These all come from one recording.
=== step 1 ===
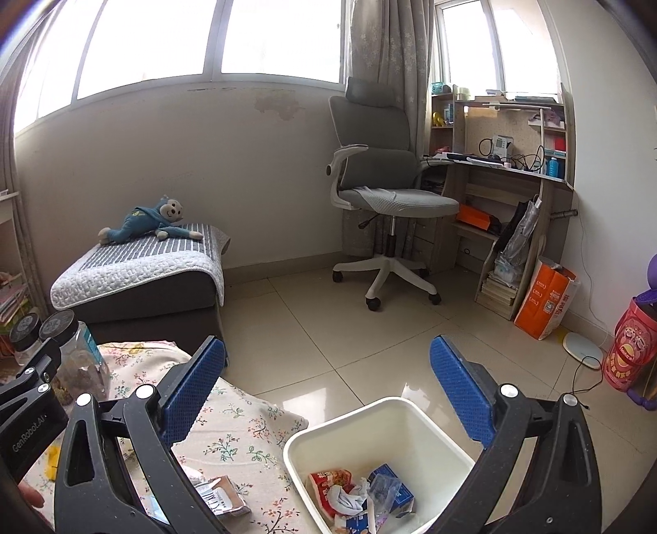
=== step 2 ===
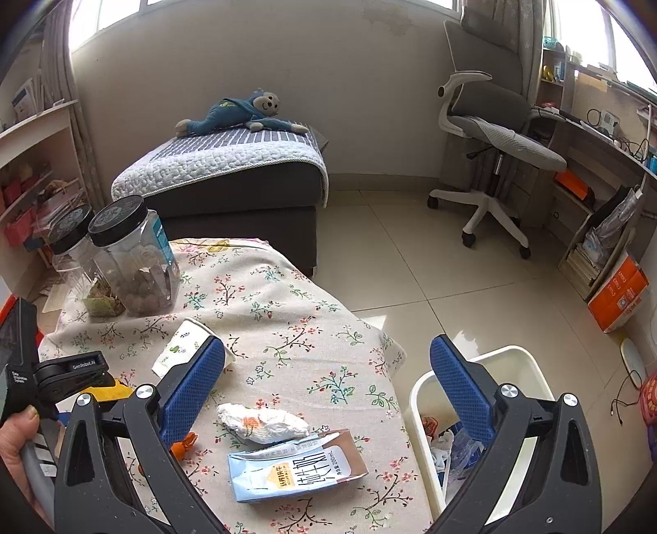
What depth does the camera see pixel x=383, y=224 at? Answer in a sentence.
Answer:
Measured from the camera, pixel x=383, y=224 is 39.6 in away.
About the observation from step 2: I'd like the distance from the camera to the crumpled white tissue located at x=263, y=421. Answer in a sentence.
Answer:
Looking through the camera, the crumpled white tissue located at x=263, y=421 is about 7.8 in away.
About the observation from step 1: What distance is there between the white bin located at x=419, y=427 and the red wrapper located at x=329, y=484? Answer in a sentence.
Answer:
The distance separating the white bin located at x=419, y=427 and the red wrapper located at x=329, y=484 is roughly 8.2 in.
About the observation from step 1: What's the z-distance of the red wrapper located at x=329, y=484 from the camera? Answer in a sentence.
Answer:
The red wrapper located at x=329, y=484 has a depth from the camera of 13.5 in.
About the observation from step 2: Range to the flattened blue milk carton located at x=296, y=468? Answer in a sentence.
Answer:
The camera is separated from the flattened blue milk carton located at x=296, y=468 by 6.6 in.
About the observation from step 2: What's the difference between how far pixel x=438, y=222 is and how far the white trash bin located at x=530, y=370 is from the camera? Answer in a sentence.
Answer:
Along the optical axis, pixel x=438, y=222 is offset behind the white trash bin located at x=530, y=370 by 30.9 in.
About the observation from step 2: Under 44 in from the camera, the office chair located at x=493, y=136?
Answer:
Yes.
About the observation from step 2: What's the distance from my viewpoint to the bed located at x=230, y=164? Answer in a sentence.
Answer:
The bed located at x=230, y=164 lies at roughly 18.9 in from the camera.
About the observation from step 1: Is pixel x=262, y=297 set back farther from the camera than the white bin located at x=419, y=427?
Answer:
Yes.
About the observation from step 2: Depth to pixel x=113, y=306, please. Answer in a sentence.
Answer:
The camera's distance to pixel x=113, y=306 comes out to 11.2 in.
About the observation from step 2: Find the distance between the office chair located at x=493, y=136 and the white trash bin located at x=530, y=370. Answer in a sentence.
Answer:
The white trash bin located at x=530, y=370 lies at a distance from the office chair located at x=493, y=136 of about 30.0 in.
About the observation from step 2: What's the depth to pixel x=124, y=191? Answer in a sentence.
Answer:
The distance between the lens and pixel x=124, y=191 is 18.0 in.
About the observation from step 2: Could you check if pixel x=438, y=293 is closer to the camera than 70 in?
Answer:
Yes.
